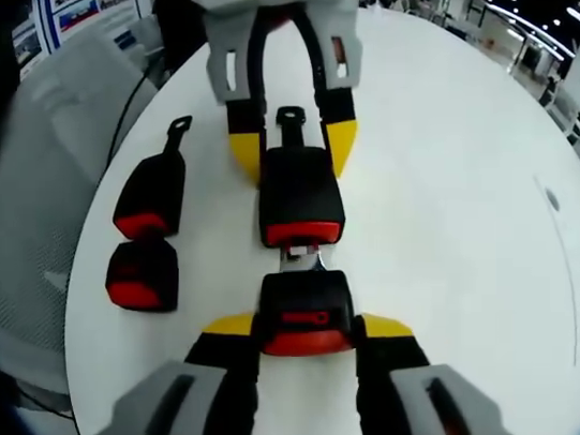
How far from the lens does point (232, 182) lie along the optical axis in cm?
18.0

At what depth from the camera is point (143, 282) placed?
0.110 meters

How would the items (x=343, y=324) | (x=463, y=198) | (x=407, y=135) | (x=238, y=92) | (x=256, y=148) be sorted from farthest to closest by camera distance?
(x=407, y=135)
(x=463, y=198)
(x=256, y=148)
(x=238, y=92)
(x=343, y=324)

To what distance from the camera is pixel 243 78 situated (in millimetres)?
118

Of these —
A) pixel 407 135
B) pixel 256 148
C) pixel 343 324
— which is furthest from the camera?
pixel 407 135

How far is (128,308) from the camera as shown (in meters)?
0.117

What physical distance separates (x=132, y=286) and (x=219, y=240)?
0.229 ft

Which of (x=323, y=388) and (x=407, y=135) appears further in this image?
(x=407, y=135)

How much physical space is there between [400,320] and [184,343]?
0.140m

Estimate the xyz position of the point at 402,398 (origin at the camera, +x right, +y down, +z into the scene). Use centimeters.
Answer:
(3.1, 5.1, 4.3)

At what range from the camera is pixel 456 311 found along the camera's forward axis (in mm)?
120

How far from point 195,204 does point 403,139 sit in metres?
0.206

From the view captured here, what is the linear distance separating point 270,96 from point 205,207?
0.160 m

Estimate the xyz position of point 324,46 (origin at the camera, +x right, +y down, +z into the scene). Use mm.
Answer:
(19, -101, 105)

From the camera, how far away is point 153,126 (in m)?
0.232

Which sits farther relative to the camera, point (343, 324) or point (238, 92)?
point (238, 92)

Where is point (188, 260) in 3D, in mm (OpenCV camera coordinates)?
(-72, 31, 148)

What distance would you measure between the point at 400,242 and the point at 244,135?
0.131 metres

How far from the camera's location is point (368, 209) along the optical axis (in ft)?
0.536

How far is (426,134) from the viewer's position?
0.208 meters

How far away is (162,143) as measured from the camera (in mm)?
214

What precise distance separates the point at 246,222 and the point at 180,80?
30.6cm
